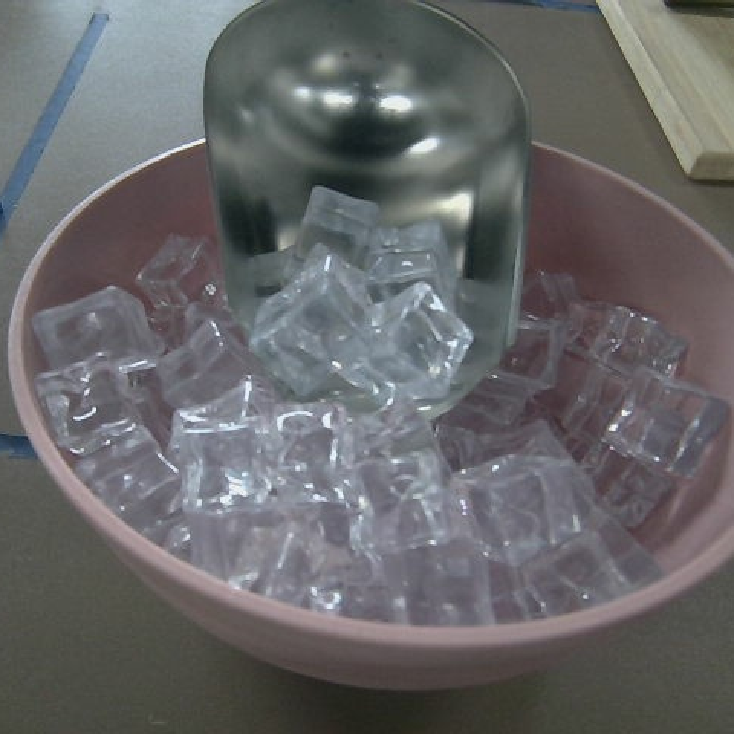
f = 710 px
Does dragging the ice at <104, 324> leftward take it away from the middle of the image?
yes
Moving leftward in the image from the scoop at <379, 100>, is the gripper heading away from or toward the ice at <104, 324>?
toward
